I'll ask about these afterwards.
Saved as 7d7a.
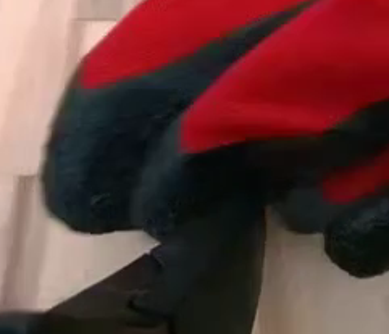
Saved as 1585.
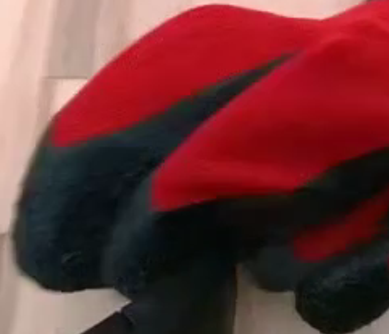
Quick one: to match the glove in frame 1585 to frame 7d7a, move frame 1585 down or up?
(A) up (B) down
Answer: A
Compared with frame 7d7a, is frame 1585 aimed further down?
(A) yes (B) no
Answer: B
